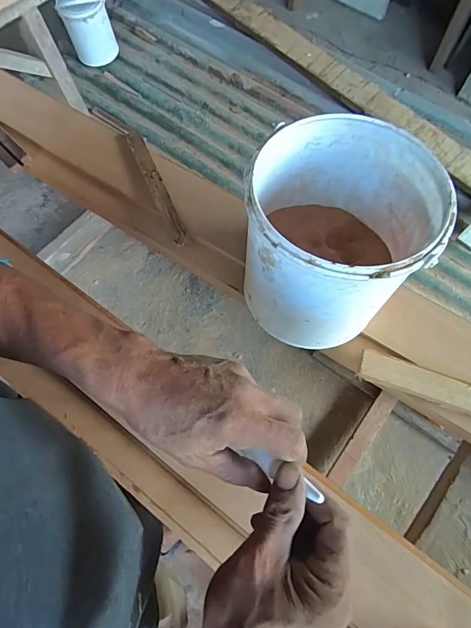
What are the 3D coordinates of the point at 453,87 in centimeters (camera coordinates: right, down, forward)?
(121.9, -126.6, 208.6)

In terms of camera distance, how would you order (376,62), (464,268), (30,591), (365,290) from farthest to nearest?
(376,62) > (464,268) > (365,290) > (30,591)

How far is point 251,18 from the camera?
5.374ft

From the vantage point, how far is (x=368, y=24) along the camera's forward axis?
7.084 ft

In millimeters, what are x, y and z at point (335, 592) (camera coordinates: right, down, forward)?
(59, 163, 219)

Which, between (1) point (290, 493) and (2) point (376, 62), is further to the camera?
(2) point (376, 62)

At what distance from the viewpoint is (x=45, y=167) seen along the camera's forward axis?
1.960ft

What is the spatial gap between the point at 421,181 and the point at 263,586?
36.7 centimetres

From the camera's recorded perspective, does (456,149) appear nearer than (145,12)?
Yes

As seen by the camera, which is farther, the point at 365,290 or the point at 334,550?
the point at 365,290

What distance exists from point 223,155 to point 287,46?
0.572 metres

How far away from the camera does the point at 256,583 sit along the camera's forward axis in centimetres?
22.4

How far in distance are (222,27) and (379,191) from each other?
66.09 inches

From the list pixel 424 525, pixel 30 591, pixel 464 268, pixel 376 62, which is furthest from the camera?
pixel 376 62

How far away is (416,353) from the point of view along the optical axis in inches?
18.49

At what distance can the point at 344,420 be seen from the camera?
1305mm

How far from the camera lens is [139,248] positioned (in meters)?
1.553

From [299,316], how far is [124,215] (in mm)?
323

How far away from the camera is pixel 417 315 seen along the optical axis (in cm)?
48.6

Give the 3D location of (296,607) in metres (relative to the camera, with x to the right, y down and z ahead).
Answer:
(0.035, 0.169, 0.214)

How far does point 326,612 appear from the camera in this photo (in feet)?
0.699

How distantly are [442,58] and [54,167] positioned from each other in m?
2.466

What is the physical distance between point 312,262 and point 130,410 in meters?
0.177
